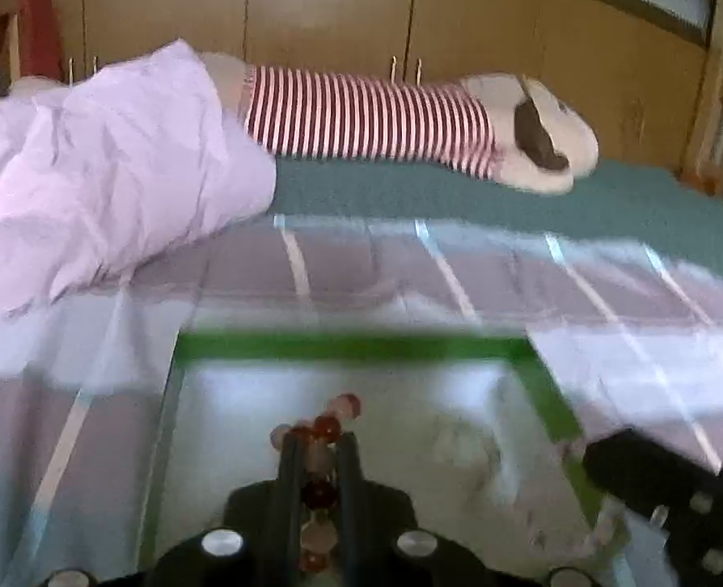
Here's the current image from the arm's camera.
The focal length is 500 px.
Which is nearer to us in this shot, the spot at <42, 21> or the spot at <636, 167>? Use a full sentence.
Comparing how far the spot at <42, 21> and the spot at <636, 167> are from the camera, the nearer is the spot at <42, 21>.
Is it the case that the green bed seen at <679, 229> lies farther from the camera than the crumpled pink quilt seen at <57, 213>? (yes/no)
yes
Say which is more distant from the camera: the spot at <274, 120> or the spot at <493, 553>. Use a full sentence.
Between the spot at <274, 120> and the spot at <493, 553>, the greater distance from the camera belongs to the spot at <274, 120>.
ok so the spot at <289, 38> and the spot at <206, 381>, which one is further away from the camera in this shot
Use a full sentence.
For the spot at <289, 38> versus the spot at <206, 381>, the deeper object is the spot at <289, 38>.
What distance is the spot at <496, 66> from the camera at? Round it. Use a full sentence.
The spot at <496, 66> appears at a camera distance of 45in.
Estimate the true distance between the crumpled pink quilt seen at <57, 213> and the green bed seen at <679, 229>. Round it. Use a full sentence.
The actual distance between the crumpled pink quilt seen at <57, 213> and the green bed seen at <679, 229> is close to 44in.
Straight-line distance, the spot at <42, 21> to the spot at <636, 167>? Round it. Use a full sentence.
The spot at <636, 167> lies at a distance from the spot at <42, 21> of about 63in.
